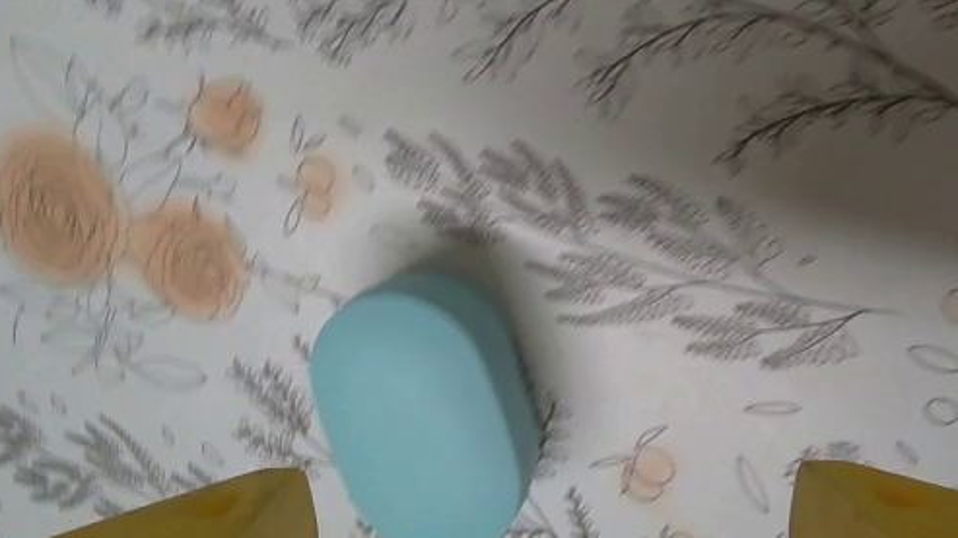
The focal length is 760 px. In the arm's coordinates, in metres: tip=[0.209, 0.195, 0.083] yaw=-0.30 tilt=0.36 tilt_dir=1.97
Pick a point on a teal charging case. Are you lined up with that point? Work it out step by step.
Teal charging case: pixel (424, 404)
Going straight down, the gripper lands at: (628, 320)
Error right in the image ~ -0.038 m
Error up in the image ~ -0.012 m
Image right, in the arm's axes = (cos(yaw), sin(yaw)) = (cos(-0.30), sin(-0.30)) = (0.955, -0.296)
Image up, in the arm's axes = (-sin(yaw), cos(yaw)) = (0.296, 0.955)
Move = error right * image right + error up * image up = -0.038 * (0.955, -0.296) + (-0.012) * (0.296, 0.955) = (-0.040, 0.000) m
New position = tip + move = (0.209, 0.195) + (-0.040, 0.000) = (0.169, 0.195) m
Length of the move = sqrt((-0.040)**2 + 0.000**2) = 0.040 m
Lined up (within 0.02 m)? 0.040 >= 0.02, so no
